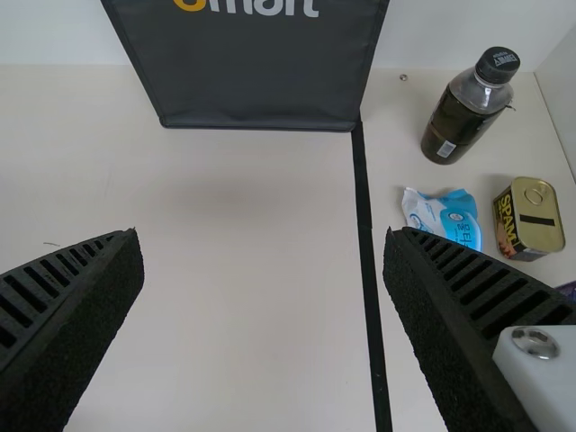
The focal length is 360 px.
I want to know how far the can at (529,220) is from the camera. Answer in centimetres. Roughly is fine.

Approximately 44 centimetres.

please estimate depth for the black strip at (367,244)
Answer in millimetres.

Its depth is about 470 millimetres.

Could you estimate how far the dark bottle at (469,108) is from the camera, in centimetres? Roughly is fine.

43 centimetres, roughly.

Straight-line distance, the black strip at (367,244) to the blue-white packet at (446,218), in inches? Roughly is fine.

Roughly 4 inches.

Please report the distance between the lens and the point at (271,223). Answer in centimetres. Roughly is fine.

Roughly 48 centimetres.

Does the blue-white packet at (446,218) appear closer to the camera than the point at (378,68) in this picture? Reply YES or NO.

YES

